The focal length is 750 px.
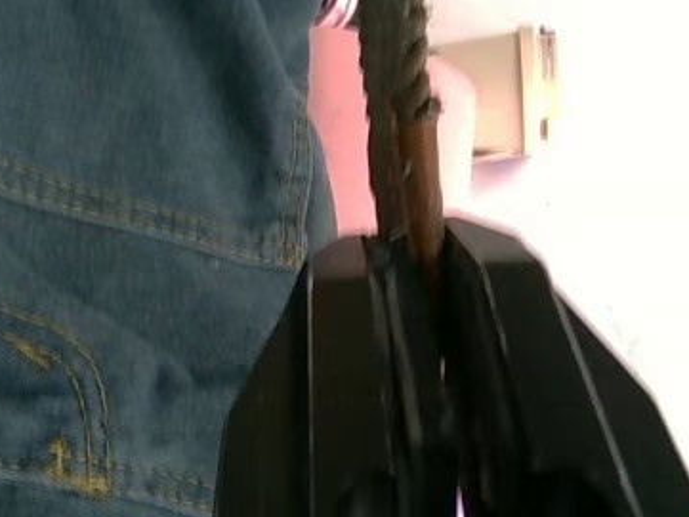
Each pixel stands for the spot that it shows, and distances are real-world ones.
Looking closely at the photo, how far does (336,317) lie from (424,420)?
1.3cm

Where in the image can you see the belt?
[399,44]

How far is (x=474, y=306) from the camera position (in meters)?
0.073

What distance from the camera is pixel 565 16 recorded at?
76.6 cm

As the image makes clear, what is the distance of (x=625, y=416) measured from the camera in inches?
2.51

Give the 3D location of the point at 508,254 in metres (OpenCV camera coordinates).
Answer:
(0.017, 0.000, 0.077)

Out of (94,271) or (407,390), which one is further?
(94,271)

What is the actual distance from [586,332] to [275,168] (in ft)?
0.592

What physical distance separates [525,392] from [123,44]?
17.9 centimetres

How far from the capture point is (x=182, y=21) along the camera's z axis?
22.1 cm

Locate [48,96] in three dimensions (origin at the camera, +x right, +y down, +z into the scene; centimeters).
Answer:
(-7.6, -4.2, 19.1)

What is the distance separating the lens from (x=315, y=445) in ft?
0.200

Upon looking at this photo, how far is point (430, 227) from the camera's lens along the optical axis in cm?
8.5

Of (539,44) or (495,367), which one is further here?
(539,44)

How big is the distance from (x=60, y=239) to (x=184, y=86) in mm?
62

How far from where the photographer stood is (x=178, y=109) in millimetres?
219

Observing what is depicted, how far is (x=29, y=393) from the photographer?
0.171m

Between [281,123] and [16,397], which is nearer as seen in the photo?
[16,397]
